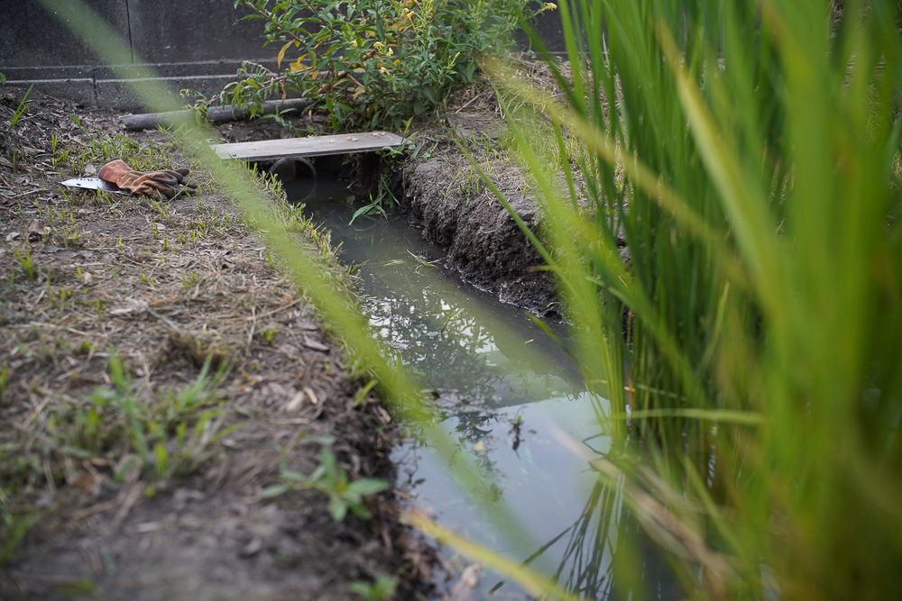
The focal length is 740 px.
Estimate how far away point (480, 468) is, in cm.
110.2
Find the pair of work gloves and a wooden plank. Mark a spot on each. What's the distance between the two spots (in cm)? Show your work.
Pair of work gloves: pixel (149, 180), depth ~ 165.4 cm
Wooden plank: pixel (308, 146), depth ~ 217.6 cm
Difference in the image plane ~ 31.7 cm
Depth difference = 217.6 - 165.4 = 52.2 cm
Distance = sqrt(difference in the image plane**2 + depth difference**2) = sqrt(31.7**2 + 52.2**2) = 61.1 cm
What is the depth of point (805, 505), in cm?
71.9
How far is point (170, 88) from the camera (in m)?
2.592
